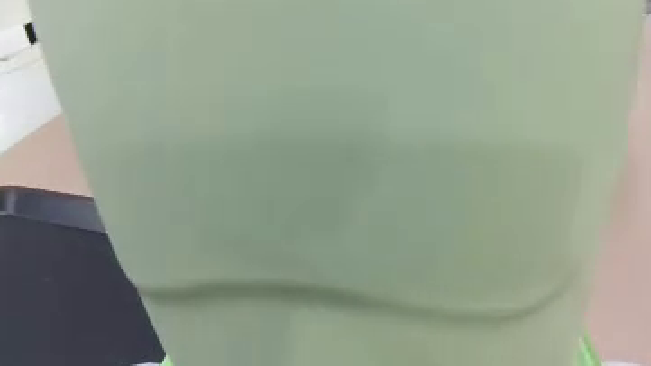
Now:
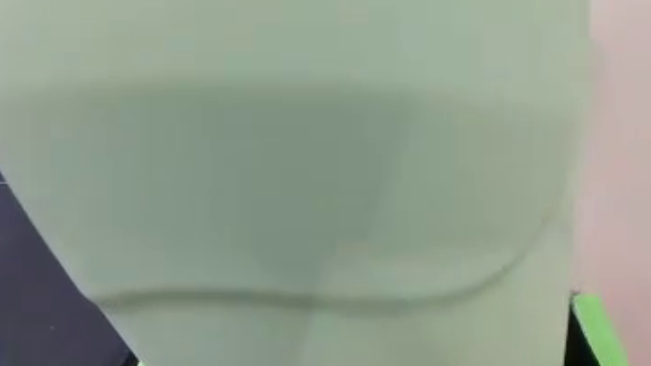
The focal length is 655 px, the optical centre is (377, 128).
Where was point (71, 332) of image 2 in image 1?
out of view
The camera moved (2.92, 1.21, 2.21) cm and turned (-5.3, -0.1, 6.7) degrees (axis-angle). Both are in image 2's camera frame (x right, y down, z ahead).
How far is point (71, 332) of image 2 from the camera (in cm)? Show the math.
In image 1: out of view, so can't triangulate
Depth by eye ≈ 21.1 cm
